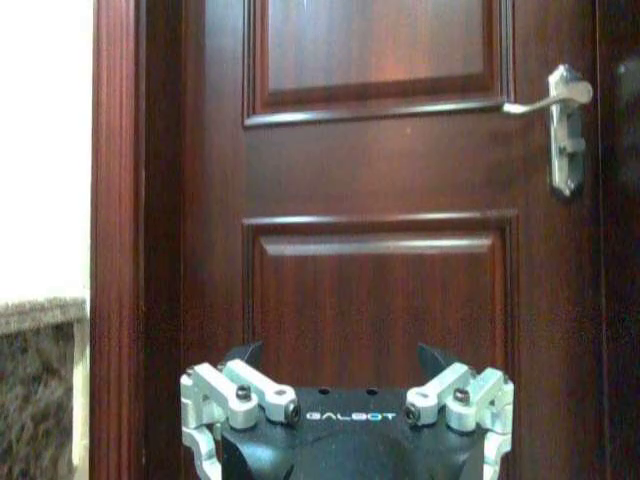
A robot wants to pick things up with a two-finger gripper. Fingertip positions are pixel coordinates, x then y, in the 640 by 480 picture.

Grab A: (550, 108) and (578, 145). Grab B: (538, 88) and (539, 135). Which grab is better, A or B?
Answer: B

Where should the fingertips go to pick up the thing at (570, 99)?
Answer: [[536, 97], [539, 125]]

